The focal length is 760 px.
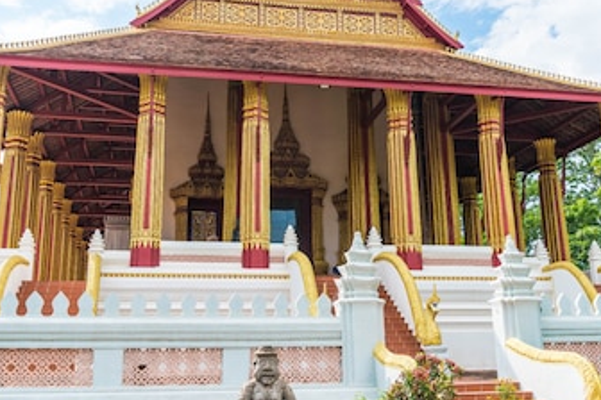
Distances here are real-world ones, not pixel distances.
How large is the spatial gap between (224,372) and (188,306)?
77 cm

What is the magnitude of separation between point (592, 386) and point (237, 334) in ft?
11.9

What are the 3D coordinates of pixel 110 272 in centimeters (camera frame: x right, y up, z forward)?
(-311, -117, 1260)

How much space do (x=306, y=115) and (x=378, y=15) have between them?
296 centimetres

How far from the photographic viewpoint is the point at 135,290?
1252 centimetres

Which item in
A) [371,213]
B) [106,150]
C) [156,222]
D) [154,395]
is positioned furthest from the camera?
[106,150]

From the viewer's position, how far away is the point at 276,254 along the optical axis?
14079mm

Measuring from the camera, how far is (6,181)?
15071mm

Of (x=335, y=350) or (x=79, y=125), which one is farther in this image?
(x=79, y=125)

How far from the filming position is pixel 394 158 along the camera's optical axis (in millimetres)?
14668

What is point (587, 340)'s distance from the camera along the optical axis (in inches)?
357

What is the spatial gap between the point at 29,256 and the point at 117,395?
6.15 meters

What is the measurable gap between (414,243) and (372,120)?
13.0ft

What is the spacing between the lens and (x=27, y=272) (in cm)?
1293

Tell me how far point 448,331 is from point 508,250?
262 cm

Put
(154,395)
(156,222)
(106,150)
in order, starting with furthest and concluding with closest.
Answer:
(106,150) > (156,222) > (154,395)

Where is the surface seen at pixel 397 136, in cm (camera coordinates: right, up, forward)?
(188, 123, 1466)

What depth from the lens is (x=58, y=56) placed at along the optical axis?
13.1m

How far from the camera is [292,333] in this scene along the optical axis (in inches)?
322

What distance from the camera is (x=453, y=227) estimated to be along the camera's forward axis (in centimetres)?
1698

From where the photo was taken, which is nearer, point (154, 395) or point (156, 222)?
point (154, 395)

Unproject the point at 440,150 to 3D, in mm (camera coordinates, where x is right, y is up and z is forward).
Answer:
(3223, 1138, 17490)

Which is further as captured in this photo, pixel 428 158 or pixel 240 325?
pixel 428 158
